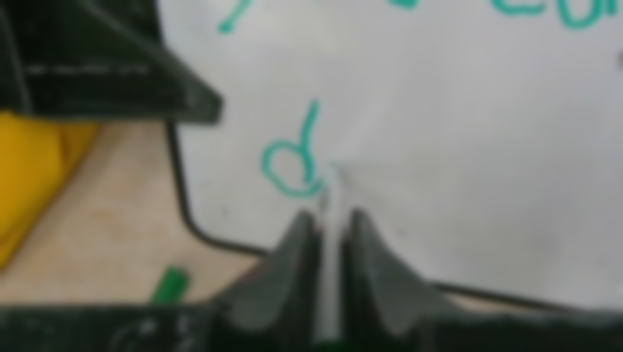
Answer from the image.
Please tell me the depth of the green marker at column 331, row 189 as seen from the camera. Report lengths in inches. 7.2 in
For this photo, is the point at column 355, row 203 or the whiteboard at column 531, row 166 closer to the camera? the whiteboard at column 531, row 166
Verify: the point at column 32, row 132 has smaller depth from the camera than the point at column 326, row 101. no
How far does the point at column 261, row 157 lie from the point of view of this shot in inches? 8.8 in
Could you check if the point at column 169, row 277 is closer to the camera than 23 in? yes
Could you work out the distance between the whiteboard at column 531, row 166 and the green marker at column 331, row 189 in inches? 3.4 in
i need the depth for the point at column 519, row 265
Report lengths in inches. 8.3 in
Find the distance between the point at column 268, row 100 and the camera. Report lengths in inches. 8.1 in
